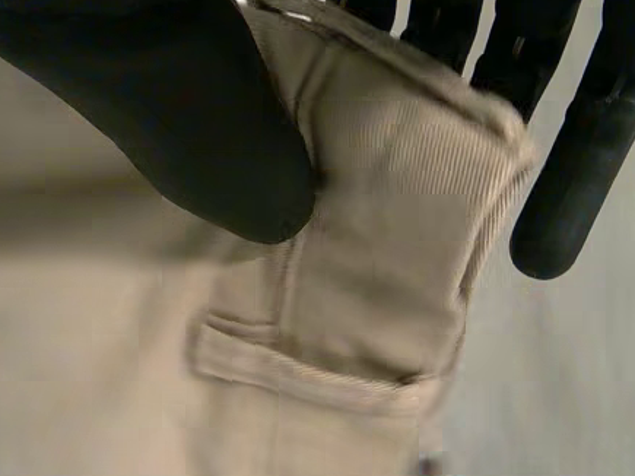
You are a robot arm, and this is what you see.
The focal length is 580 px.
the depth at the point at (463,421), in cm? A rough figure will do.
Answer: approximately 60 cm
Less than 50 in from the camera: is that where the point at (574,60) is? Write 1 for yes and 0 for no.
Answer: 1
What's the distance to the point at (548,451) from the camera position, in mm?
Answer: approximately 558 mm
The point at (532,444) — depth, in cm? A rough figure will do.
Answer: approximately 57 cm
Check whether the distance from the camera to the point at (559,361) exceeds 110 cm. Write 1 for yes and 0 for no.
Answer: 0
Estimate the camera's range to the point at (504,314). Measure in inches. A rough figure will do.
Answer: approximately 23 in
